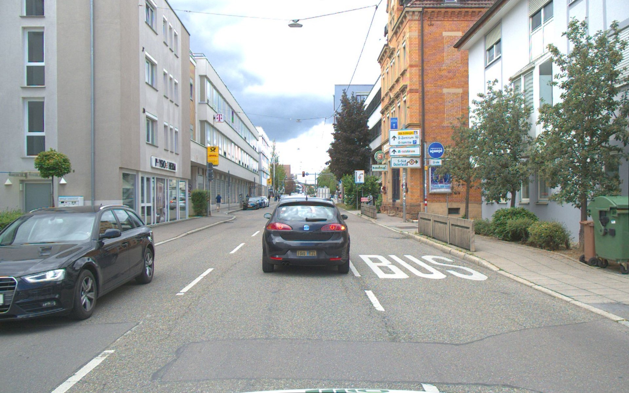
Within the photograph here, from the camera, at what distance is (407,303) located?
7810 mm

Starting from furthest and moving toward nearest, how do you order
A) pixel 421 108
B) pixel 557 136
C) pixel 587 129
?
pixel 421 108
pixel 557 136
pixel 587 129

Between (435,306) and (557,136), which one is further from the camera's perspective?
(557,136)

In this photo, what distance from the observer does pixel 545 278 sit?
390 inches

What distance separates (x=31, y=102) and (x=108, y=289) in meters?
17.4

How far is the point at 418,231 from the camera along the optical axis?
22.9 meters

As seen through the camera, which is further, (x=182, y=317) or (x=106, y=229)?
(x=106, y=229)

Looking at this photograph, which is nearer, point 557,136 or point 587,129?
point 587,129

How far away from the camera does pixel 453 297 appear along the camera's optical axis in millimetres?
8262

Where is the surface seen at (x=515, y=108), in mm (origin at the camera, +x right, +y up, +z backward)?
(6080, 2502, -16427)

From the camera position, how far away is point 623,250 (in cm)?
1024

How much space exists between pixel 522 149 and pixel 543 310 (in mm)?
10331

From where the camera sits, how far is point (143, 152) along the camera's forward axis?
2460cm

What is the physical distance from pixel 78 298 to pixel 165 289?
2228 mm

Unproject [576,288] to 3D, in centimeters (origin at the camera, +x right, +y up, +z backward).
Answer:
(435, -153, -895)

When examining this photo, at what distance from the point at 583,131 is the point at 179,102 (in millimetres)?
24853

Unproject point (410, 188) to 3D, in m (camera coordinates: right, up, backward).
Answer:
(5.25, 0.25, -30.36)

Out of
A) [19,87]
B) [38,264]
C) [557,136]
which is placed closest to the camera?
[38,264]

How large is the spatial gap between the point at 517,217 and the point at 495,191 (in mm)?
1637

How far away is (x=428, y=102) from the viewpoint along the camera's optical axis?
30393mm

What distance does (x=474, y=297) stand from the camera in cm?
830

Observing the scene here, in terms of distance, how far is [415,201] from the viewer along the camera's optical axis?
30.3 metres

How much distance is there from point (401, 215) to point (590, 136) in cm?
2103
